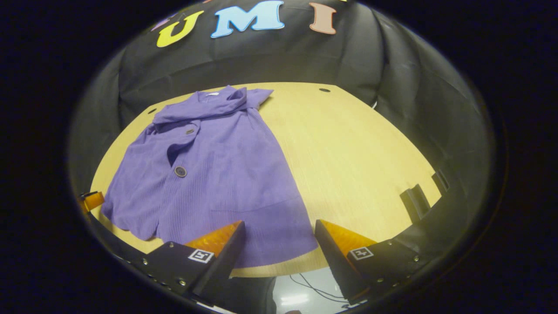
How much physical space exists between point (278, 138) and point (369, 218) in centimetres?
23.3

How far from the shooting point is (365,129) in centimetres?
32.1

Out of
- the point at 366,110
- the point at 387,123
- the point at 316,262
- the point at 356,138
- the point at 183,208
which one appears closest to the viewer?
the point at 316,262

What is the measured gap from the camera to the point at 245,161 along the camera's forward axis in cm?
21.9

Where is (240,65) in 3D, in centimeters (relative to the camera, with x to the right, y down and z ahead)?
(-19.1, -52.2, 50.4)

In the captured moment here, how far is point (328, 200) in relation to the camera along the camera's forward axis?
0.604ft

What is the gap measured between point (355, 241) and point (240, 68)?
772 millimetres

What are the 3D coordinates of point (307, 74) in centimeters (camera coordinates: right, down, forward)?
(14.2, -50.9, 58.7)

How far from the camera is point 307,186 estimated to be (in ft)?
0.658

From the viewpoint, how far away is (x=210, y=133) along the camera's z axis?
0.267 meters

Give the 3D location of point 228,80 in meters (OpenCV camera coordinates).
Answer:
(-0.260, -0.457, 0.559)

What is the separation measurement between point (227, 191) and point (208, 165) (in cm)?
6.5

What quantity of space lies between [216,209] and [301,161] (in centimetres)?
15.6

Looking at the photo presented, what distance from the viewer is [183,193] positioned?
15.8 centimetres

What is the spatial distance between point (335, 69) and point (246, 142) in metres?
0.710

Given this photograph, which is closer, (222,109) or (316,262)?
(316,262)

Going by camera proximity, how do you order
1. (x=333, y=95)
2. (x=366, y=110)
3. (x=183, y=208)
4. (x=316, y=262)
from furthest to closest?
(x=333, y=95) > (x=366, y=110) > (x=183, y=208) > (x=316, y=262)

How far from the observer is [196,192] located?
0.168 metres

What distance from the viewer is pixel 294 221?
157 millimetres

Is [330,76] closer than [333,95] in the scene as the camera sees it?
No

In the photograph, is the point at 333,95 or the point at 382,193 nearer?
the point at 382,193

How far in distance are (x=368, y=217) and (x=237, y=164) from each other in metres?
0.223

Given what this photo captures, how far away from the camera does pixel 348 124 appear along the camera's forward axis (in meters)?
0.331
